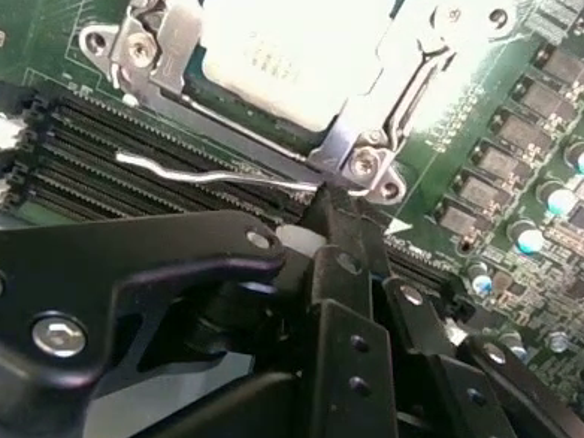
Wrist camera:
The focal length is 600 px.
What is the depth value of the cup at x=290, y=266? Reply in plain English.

I don't see any cup in this image.

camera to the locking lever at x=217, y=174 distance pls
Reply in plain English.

It's roughly 180 millimeters from the lens.

